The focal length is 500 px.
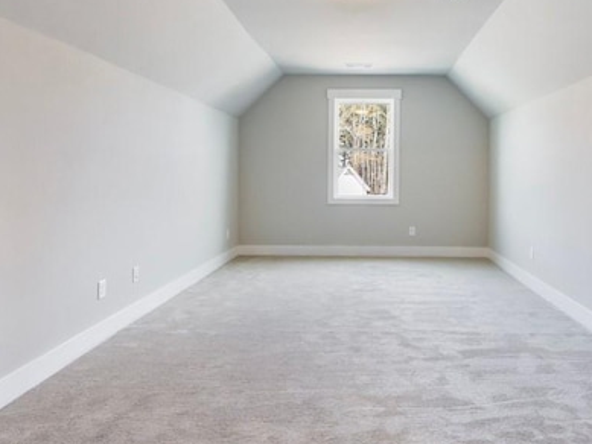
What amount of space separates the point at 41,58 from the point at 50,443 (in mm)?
1891

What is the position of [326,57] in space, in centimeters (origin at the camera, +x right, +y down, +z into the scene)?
(34, -181, 533)

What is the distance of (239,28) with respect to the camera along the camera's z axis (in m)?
4.21

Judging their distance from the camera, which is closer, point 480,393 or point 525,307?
point 480,393

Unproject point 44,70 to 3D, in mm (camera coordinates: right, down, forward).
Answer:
(-1346, -834, 2847)

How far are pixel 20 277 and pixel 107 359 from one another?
772 mm

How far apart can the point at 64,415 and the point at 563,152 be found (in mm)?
3919

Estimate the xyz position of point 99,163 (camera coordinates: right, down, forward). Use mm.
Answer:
(-1269, -401, 3463)

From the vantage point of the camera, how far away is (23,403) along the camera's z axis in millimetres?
2701

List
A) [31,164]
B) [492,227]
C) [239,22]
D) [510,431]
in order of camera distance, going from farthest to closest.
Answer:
1. [492,227]
2. [239,22]
3. [31,164]
4. [510,431]

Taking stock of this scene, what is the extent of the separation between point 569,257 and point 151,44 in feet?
11.9

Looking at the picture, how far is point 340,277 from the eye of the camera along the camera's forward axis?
542cm

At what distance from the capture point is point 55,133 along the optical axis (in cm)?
297

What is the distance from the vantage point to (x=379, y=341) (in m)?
3.40

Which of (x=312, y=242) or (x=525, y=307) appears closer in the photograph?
(x=525, y=307)

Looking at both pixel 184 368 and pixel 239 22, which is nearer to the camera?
pixel 184 368

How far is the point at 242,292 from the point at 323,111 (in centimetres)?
285

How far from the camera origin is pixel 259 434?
2301 mm

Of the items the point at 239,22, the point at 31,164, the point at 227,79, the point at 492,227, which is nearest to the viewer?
the point at 31,164

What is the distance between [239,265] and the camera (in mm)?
6236

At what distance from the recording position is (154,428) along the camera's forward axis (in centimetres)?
240

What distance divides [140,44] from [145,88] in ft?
1.95

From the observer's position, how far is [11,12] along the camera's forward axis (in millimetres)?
2502
